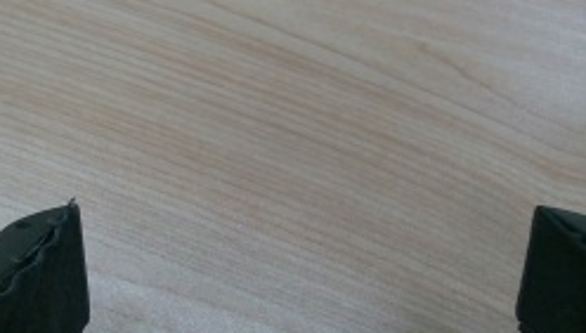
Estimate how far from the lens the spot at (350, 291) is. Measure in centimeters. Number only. 12.1
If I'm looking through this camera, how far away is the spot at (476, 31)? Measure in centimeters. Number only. 17.2
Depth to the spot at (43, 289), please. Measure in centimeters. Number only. 7.1
